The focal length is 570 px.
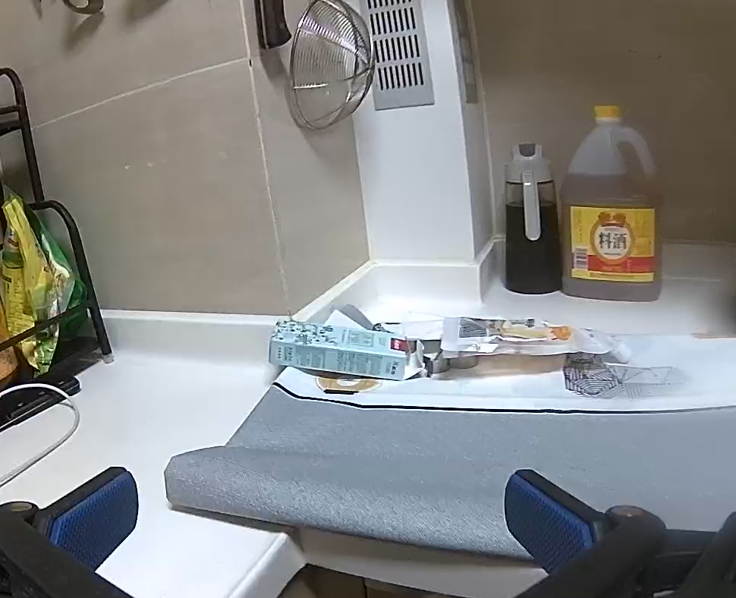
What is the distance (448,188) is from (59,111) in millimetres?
519

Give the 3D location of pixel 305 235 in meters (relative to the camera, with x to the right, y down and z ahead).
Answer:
(-0.069, -0.071, 0.626)

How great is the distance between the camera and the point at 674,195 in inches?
28.97

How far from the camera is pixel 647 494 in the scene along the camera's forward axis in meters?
0.335

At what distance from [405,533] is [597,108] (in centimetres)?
59.0

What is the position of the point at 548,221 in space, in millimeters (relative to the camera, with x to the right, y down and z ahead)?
(243, -106, 727)

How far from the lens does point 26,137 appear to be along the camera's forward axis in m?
0.619

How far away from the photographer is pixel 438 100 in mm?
685

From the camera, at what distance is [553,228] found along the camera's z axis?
73.1 centimetres

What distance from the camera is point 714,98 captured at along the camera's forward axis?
0.666 m

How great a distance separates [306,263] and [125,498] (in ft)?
1.688

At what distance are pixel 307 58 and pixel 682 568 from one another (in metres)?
0.583

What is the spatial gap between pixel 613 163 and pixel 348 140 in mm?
345

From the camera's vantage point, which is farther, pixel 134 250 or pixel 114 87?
pixel 134 250

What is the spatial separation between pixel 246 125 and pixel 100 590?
20.97 inches

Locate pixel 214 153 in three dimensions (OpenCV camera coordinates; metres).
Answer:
(-0.159, -0.155, 0.567)

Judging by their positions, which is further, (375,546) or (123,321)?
(123,321)

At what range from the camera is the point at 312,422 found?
19.07 inches

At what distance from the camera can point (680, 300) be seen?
2.241ft

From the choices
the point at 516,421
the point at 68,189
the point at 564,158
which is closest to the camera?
the point at 516,421

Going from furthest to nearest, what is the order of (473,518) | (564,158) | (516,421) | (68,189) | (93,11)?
(564,158)
(68,189)
(93,11)
(516,421)
(473,518)

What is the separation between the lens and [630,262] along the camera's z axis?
0.681m

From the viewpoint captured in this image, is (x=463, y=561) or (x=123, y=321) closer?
(x=463, y=561)
